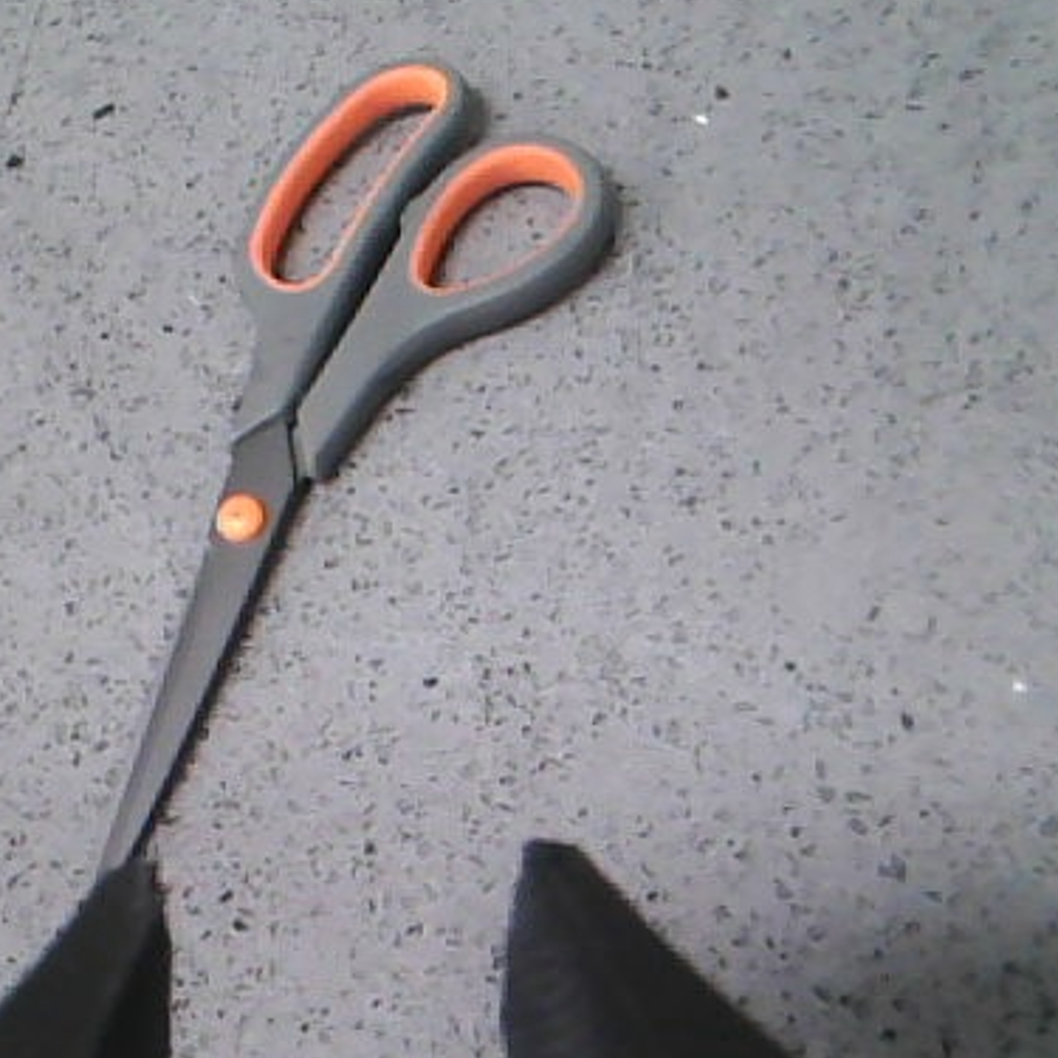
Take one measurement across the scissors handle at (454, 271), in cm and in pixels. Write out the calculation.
Physical size ≈ 7.5 cm
Edges: (320, 376), (594, 163)
Apparent size = √((594 − 320)² + (376 − 163)²) = 347 px
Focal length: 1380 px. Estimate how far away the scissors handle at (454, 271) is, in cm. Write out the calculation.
Depth = focal length × physical size / apparent size = 1380 × 7.5 / 347 = 29.8 cm
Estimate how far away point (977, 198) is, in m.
0.29
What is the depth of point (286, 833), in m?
0.26
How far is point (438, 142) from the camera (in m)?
0.31
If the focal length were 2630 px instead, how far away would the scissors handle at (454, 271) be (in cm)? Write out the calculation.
Depth = focal length × physical size / apparent size = 2630 × 7.5 / 347 = 56.8 cm
